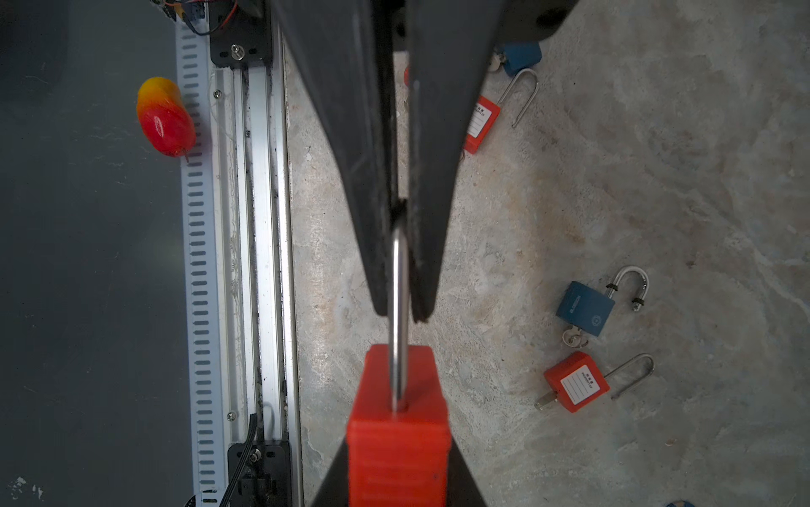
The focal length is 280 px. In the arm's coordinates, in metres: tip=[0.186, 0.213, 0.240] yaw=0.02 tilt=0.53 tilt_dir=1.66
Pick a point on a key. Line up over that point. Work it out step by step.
Key: at (546, 401)
Going straight down, the gripper lands at: (396, 332)
Gap right in the picture ≈ 0.156 m
Gap up in the picture ≈ -0.063 m
Picture right, in the arm's axes = (cos(yaw), sin(yaw)) = (cos(0.02), sin(0.02)) = (1.000, 0.020)
Picture up, in the arm's axes = (-sin(yaw), cos(yaw)) = (-0.020, 1.000)
Move = gap right × picture right + gap up × picture up = 0.156 × (1.000, 0.020) + (-0.063) × (-0.020, 1.000) = (0.157, -0.060) m
Target = tip + move = (0.186, 0.213) + (0.157, -0.060) = (0.343, 0.153) m
Distance to move = √(0.157² + (-0.060)²) = 0.168 m
Lined up before the move (within 0.02 m)? 0.168 ≥ 0.02, so no
